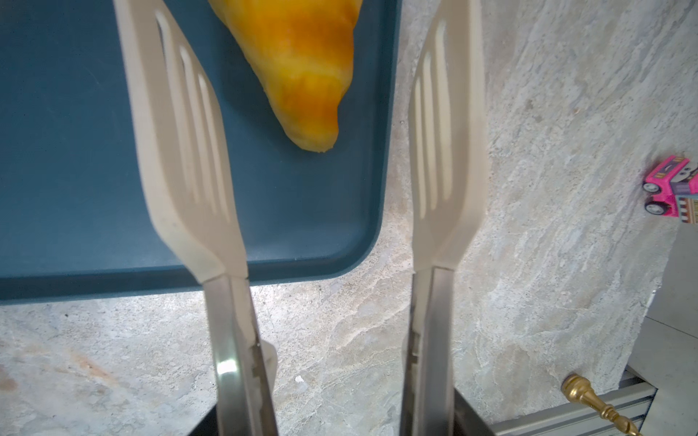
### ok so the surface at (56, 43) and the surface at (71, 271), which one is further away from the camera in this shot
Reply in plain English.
The surface at (71, 271), I'd say.

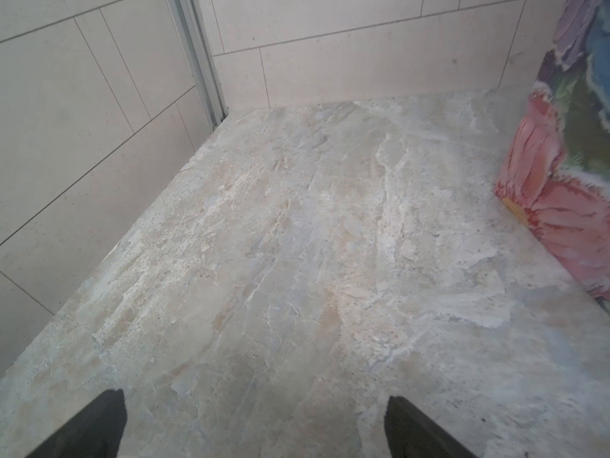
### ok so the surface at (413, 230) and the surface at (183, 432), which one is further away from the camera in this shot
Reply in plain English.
The surface at (413, 230), I'd say.

